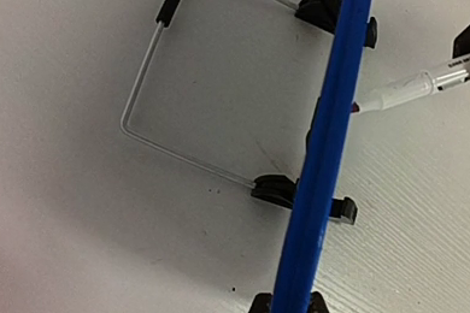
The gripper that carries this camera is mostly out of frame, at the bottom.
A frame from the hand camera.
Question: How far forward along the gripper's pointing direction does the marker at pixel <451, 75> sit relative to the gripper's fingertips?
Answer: roughly 0.077 metres

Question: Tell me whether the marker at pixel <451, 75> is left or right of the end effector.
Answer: right

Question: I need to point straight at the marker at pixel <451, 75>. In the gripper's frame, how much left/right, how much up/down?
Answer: right: 0.060 metres and up: 0.031 metres

